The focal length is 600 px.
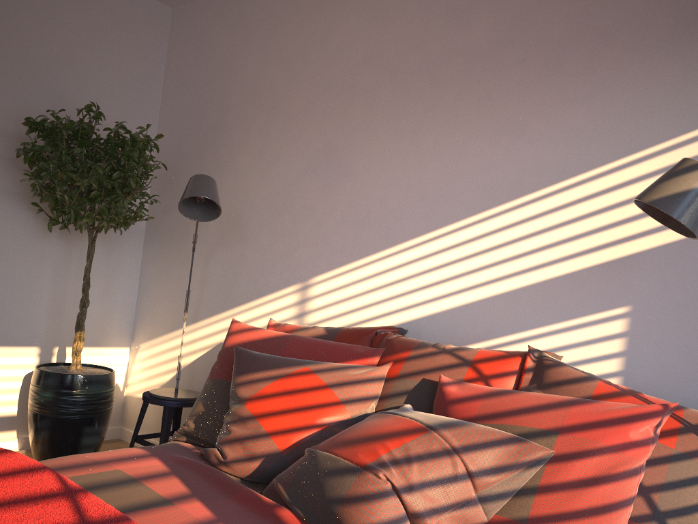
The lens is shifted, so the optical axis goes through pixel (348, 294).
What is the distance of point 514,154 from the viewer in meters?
2.48

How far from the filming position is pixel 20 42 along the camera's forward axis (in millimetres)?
3352

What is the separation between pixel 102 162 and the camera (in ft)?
11.0

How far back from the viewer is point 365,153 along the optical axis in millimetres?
2956

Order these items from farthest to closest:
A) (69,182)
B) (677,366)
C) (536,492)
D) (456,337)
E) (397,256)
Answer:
(69,182)
(397,256)
(456,337)
(677,366)
(536,492)

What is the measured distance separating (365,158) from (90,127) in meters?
1.54

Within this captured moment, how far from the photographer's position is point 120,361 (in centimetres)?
402

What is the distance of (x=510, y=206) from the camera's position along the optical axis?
2469 mm

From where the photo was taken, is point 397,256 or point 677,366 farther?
point 397,256

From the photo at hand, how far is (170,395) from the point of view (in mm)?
3205

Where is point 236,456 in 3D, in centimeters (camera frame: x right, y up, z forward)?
(-36, -52, 196)

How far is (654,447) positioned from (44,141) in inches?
125

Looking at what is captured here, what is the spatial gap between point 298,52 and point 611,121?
1.76 m

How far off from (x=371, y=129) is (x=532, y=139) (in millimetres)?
831

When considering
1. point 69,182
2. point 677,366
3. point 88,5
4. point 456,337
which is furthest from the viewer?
point 88,5

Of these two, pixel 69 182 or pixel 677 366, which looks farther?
pixel 69 182

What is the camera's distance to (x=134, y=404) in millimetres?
3992

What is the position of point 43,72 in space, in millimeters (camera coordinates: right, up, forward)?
(-1754, 1276, 3463)

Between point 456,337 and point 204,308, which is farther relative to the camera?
point 204,308

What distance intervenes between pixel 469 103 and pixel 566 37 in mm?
453

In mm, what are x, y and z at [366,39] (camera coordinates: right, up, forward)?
(87, 1274, 3006)

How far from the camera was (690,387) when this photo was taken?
203cm

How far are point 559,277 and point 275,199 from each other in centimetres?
163
